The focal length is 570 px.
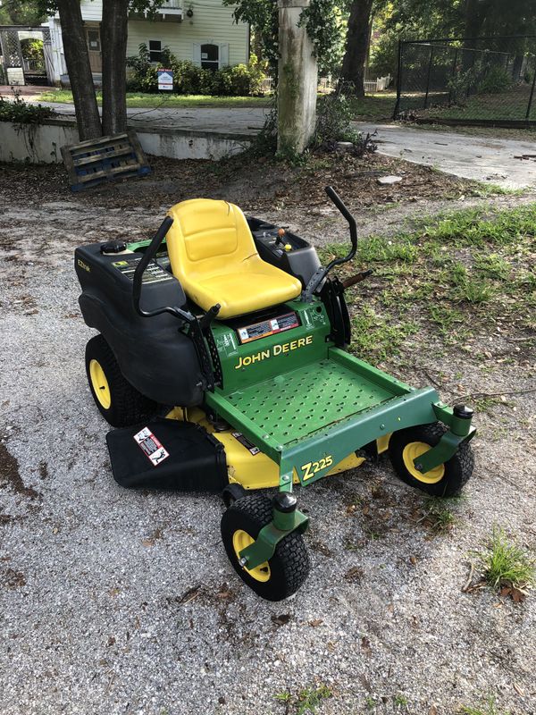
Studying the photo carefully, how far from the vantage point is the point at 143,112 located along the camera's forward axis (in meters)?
14.8

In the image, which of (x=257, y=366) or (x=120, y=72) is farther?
(x=120, y=72)

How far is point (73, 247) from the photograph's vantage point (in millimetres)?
6781

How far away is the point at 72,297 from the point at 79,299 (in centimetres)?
213

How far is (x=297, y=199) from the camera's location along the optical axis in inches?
302

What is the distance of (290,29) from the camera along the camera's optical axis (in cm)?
745

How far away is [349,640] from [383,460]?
1133 millimetres

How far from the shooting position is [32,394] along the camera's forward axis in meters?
3.86

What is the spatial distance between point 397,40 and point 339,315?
33252 mm

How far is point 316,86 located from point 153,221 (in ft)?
10.1

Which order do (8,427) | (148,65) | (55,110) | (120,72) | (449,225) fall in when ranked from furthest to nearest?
1. (148,65)
2. (55,110)
3. (120,72)
4. (449,225)
5. (8,427)

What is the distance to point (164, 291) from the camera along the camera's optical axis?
9.20 ft

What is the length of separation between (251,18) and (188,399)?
6.72m

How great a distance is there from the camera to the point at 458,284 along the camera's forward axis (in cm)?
486

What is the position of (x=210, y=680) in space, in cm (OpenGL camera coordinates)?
(-21, -117, -207)

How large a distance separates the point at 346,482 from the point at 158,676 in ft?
4.40

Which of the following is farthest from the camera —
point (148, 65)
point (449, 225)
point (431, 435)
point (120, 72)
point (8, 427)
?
point (148, 65)

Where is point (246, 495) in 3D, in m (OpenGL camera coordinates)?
(-0.10, -0.62, -2.59)

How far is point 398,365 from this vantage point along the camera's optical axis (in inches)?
161

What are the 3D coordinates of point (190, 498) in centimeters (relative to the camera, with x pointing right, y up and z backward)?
(-39, -72, -292)

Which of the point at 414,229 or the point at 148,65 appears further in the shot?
the point at 148,65

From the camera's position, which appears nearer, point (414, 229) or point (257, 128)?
point (414, 229)

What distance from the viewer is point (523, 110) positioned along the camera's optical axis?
14.5 m
